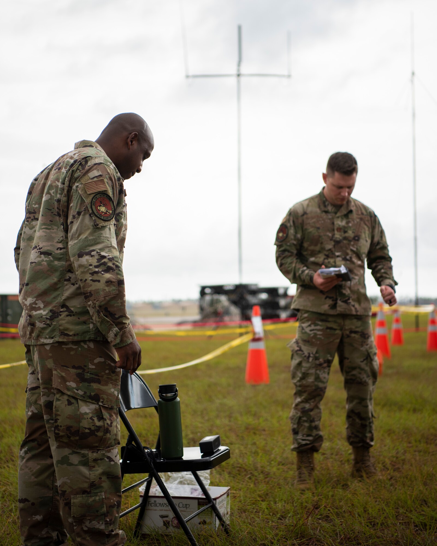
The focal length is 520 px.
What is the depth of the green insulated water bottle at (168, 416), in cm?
248.8
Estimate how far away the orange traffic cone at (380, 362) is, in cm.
766.0
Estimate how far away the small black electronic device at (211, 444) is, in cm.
250.8
